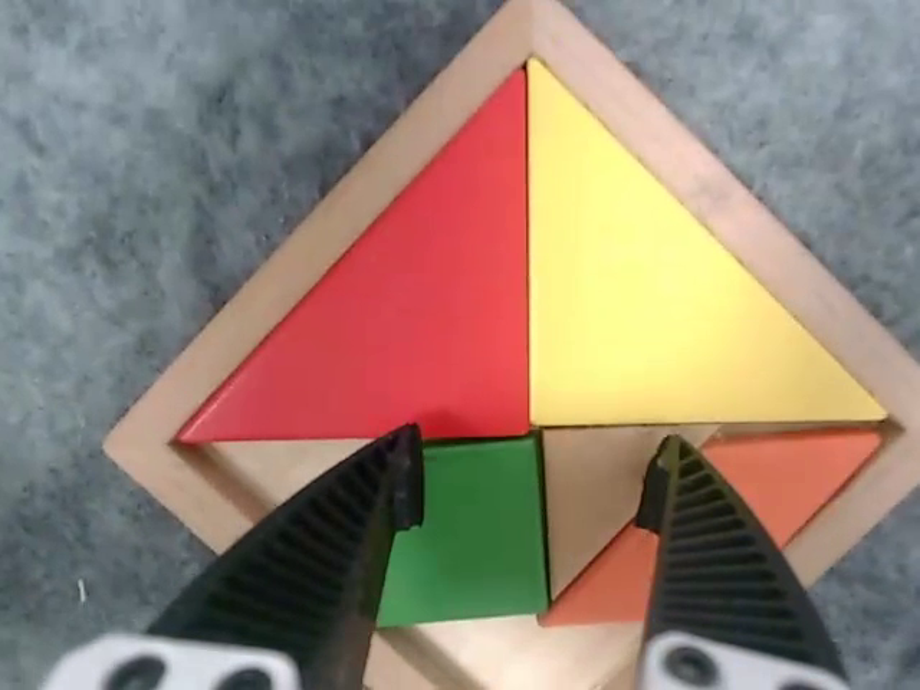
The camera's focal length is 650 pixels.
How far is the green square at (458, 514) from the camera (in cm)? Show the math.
True span ≈ 3.6 cm
Edges: (455, 442), (464, 618)
Span in the image = √((464 - 455)² + (618 - 442)²) = 176 px
Distance from the camera = focal length · true span / span in the image = 650 · 3.6 / 176 = 13.3 cm
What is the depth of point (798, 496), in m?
0.128
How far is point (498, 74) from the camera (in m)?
0.123
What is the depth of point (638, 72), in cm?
13.0
